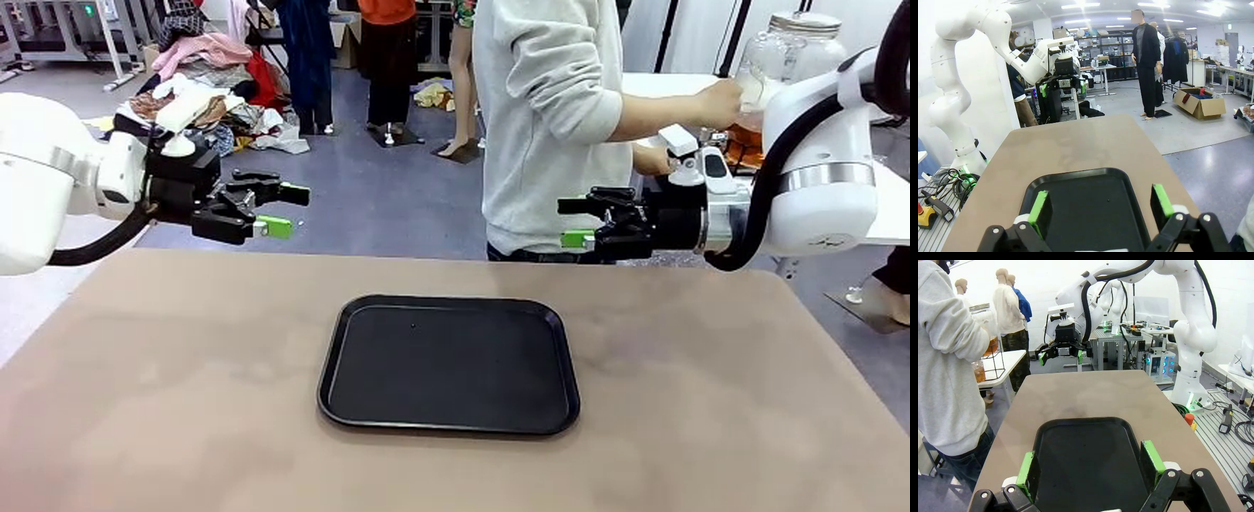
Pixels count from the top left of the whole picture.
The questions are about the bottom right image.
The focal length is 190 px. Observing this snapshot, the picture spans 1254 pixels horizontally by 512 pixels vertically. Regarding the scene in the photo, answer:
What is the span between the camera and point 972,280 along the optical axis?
3.029 m

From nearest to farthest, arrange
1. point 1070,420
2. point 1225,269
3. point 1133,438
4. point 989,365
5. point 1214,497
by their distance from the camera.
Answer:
point 1214,497, point 1133,438, point 1070,420, point 989,365, point 1225,269

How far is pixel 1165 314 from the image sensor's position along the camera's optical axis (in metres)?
2.145

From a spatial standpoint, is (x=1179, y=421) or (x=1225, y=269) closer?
(x=1179, y=421)

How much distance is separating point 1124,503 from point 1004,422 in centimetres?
43.7

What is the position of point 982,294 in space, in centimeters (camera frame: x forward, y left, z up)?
(324.9, 233.9, 221.0)

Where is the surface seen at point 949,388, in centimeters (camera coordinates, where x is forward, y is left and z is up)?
(42.4, 38.6, 1.9)

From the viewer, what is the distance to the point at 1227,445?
0.612m

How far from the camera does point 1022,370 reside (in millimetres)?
2241

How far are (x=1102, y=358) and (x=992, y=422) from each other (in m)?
1.573

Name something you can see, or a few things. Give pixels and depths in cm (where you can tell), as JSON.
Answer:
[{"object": "tray", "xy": [1088, 465], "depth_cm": 42.5}, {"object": "drink", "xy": [992, 347]}]

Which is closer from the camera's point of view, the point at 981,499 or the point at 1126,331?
the point at 981,499

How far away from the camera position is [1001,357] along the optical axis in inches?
44.65

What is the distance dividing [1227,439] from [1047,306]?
4.054 m

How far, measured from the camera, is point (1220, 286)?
7.554ft

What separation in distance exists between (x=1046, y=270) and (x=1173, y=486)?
14.271ft

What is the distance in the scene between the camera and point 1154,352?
8.796 feet

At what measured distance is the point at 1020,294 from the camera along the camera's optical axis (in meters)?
2.252
